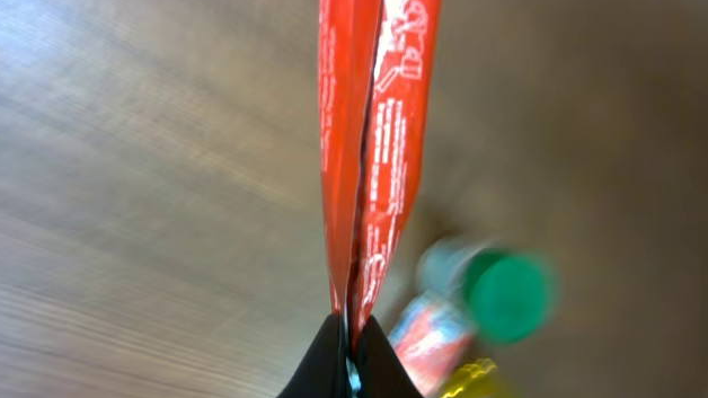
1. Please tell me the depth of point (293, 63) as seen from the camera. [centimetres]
28.3 centimetres
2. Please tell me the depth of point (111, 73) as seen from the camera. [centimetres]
24.7 centimetres
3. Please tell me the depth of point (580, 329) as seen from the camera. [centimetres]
39.8 centimetres
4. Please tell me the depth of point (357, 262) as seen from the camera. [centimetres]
7.9 centimetres
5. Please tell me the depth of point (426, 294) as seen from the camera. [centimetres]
32.6 centimetres
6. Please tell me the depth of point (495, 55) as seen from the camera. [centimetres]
33.6 centimetres
